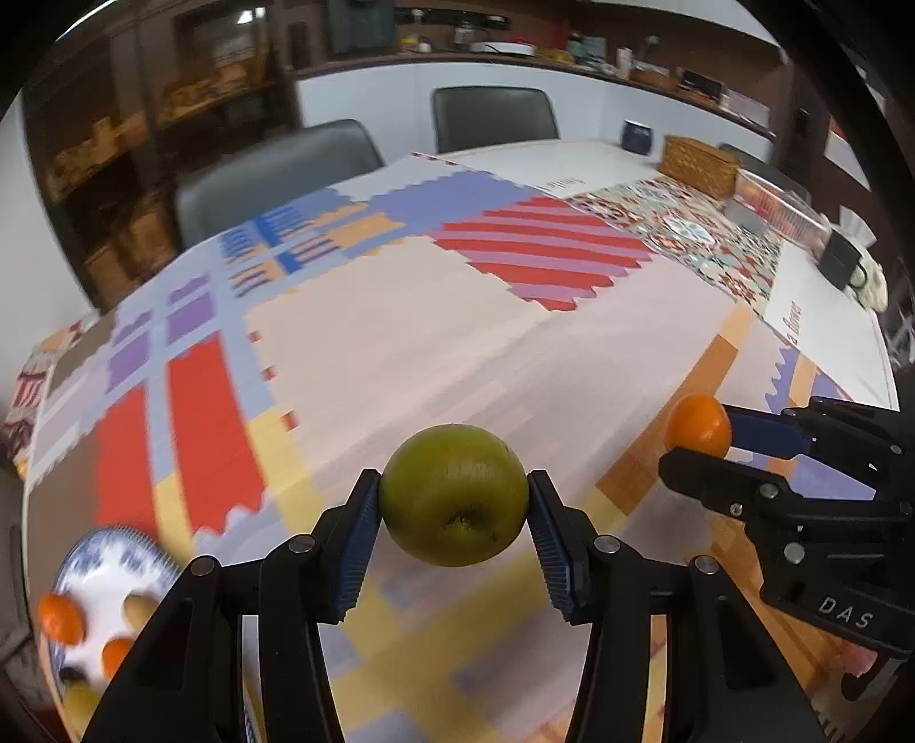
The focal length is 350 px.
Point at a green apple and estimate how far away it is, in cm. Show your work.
Pixel: (455, 495)
Opposite edges: (380, 495), (528, 495)
Size in the image = 528 - 380 = 148 px
Physical size ≈ 4.8 cm
Distance from the camera = focal length × physical size / size in the image = 350 × 4.8 / 148 = 11.4 cm
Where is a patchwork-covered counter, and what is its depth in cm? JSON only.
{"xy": [401, 343], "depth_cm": 23.4}
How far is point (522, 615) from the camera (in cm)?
12.9
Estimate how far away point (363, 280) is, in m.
0.285
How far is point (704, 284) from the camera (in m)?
0.282
